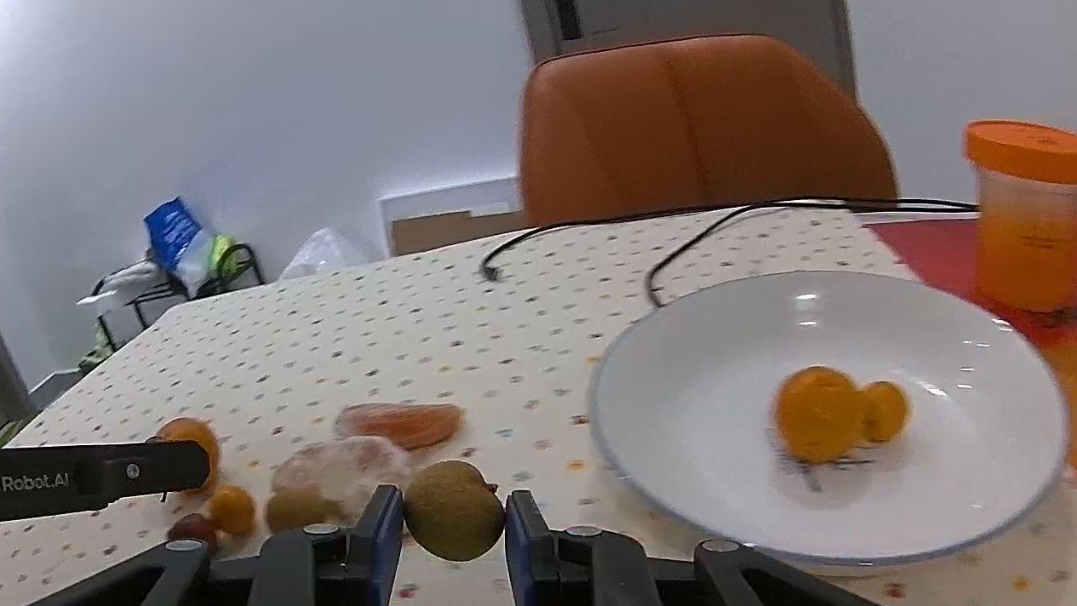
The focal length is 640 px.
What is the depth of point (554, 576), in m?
0.094
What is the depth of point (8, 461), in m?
0.135
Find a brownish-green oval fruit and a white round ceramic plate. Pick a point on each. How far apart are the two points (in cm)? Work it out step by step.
Brownish-green oval fruit: at (454, 510), depth ≈ 13.1 cm
White round ceramic plate: at (696, 385), depth ≈ 28.7 cm
Difference in the image plane ≈ 11.5 cm
Depth difference = 28.7 - 13.1 = 15.6 cm
Straight-line distance = sqrt(difference in the image plane^2 + depth difference^2) = sqrt(11.5^2 + 15.6^2) = 19.4 cm
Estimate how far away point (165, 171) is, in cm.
194.1
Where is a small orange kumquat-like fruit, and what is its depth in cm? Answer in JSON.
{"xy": [232, 510], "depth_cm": 27.8}
